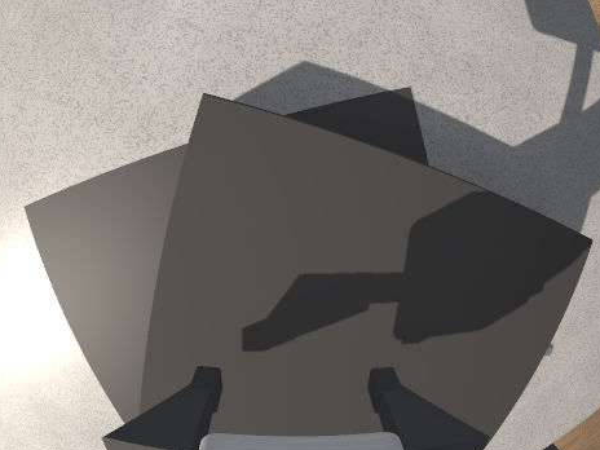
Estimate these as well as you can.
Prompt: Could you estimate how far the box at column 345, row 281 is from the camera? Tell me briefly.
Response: 14.8 centimetres from the camera.

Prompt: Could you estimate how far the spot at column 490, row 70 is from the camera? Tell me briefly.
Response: 17.6 centimetres from the camera.

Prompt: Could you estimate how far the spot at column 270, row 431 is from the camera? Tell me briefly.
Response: 16.4 centimetres from the camera.

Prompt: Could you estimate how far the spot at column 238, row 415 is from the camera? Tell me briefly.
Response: 16.1 centimetres from the camera.

